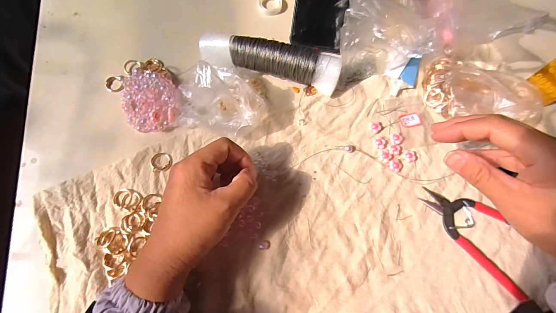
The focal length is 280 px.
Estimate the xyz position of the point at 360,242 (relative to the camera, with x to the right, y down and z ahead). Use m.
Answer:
(0.091, 0.095, 0.311)

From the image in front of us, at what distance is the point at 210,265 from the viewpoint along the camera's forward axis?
0.297m

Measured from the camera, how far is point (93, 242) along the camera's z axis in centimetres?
30.5

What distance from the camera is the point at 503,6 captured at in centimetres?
32.0

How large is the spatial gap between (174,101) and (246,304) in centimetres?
24.7

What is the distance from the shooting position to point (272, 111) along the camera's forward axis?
362mm

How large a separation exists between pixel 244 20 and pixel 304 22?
0.307 feet

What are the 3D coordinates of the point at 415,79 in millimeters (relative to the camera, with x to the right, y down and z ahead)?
(184, -103, 371)

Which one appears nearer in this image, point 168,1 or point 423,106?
point 423,106

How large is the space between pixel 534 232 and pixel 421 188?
0.126 metres

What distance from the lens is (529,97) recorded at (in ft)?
1.045

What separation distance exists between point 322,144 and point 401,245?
14.6cm

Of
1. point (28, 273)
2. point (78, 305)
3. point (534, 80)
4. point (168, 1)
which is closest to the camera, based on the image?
point (78, 305)

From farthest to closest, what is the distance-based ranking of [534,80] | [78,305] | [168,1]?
[168,1], [534,80], [78,305]

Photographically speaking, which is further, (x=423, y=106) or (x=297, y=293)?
(x=423, y=106)

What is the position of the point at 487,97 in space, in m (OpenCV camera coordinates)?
(0.258, -0.072, 0.341)

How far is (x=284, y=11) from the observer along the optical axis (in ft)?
1.381

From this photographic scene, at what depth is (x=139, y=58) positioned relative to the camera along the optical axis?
0.388 meters

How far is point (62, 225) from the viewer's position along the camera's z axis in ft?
1.017

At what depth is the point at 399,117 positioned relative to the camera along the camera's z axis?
14.17 inches

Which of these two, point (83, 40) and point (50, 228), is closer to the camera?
point (50, 228)

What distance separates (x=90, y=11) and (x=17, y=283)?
1.172 ft

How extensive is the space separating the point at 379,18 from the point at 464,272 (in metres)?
0.285
